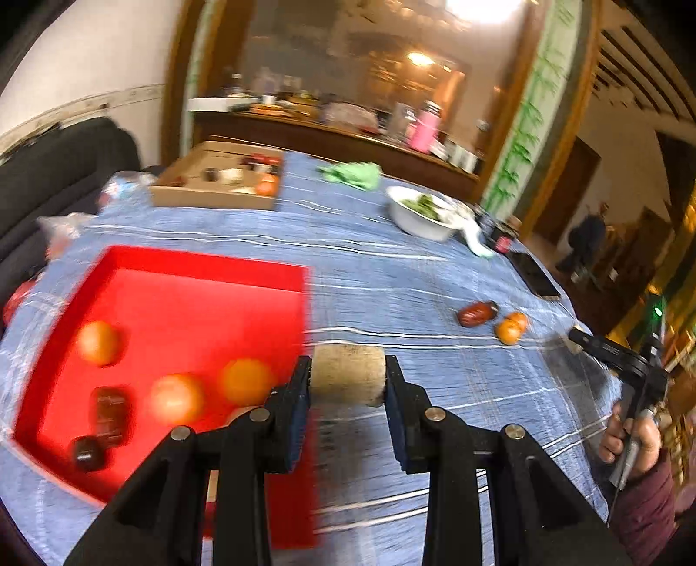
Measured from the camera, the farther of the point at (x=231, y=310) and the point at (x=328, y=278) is the point at (x=328, y=278).
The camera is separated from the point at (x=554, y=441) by 19.5 centimetres.
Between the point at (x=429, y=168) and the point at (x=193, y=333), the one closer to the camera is the point at (x=193, y=333).
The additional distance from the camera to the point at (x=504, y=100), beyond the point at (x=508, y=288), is 26.8 centimetres.
